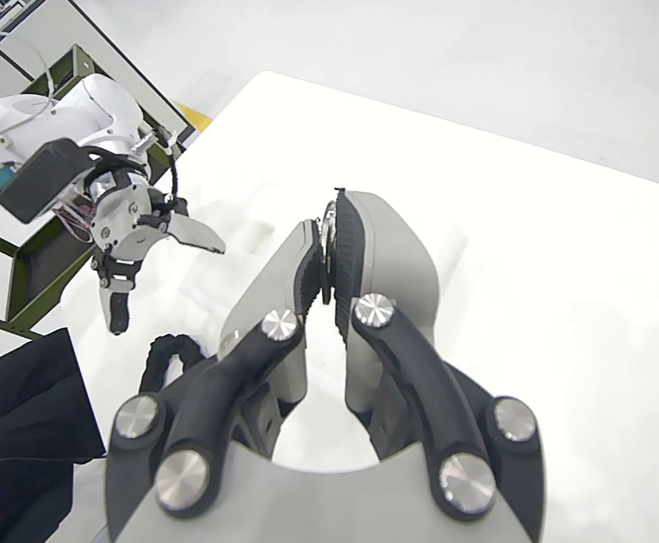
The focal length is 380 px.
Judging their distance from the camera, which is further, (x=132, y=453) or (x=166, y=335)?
(x=166, y=335)

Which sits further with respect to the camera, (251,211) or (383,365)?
(251,211)

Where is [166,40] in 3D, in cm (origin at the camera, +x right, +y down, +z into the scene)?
(-129.4, -178.9, 270.6)

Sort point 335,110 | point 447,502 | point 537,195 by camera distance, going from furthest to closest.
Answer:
point 335,110 > point 537,195 > point 447,502

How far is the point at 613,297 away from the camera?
29.9cm

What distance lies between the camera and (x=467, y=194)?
0.40 metres

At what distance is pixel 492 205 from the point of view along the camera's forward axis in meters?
0.38

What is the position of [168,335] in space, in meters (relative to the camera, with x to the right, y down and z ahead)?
(-0.209, 0.082, 0.499)

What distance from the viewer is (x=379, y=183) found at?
0.46 m

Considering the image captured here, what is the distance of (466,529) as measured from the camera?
0.188ft

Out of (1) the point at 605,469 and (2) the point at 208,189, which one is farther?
(2) the point at 208,189

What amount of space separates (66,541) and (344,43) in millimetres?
2039

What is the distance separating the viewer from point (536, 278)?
1.095 ft

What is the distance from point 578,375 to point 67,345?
88.9 centimetres

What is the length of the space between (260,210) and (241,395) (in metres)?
0.45

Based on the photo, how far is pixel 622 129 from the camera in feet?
3.08

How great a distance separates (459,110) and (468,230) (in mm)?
1023

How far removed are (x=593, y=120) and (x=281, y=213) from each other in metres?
1.03

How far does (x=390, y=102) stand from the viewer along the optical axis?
137.8cm

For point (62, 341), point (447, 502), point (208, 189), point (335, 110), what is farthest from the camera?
point (62, 341)

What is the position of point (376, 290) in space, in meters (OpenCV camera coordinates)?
(0.011, 0.005, 0.097)

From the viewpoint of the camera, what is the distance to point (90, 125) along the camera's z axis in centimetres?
38.9

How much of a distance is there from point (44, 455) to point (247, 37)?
7.484ft
